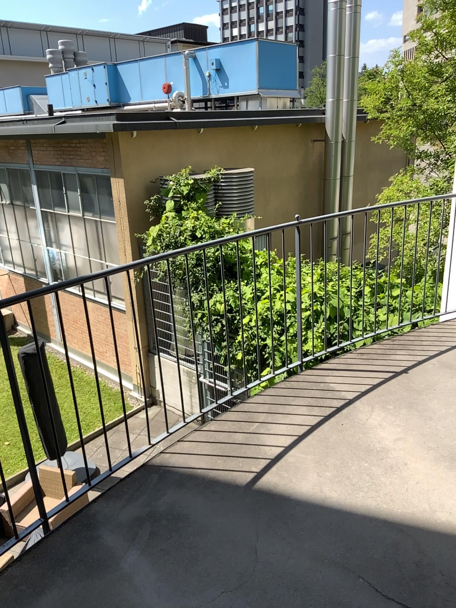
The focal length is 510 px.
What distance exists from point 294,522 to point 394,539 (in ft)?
1.31

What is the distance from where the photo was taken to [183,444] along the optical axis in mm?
2684

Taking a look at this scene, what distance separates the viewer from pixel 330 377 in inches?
130

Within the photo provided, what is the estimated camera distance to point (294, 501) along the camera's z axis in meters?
2.25

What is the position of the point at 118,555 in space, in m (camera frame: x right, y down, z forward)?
(-0.43, 1.02, 1.99)

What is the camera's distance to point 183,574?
190 centimetres

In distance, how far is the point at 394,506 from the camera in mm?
2193

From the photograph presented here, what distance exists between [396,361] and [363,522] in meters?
1.59

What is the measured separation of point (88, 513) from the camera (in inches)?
87.3

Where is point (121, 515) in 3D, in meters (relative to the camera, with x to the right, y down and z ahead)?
(-0.46, 0.95, 2.20)

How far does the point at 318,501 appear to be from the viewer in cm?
224

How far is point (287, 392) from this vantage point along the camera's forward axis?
315 centimetres

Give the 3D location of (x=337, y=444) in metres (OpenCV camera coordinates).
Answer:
(0.57, 0.76, 2.62)

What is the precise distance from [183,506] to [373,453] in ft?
3.22

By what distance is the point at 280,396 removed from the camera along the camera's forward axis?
311cm
